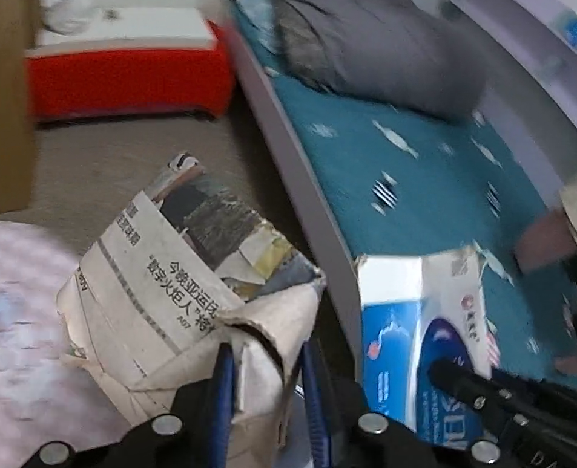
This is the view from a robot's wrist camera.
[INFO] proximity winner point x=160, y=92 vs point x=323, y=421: point x=323, y=421
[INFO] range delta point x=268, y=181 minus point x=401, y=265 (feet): 4.1
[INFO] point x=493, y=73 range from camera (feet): 5.2
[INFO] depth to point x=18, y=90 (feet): 2.6
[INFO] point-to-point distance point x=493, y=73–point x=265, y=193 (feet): 4.4
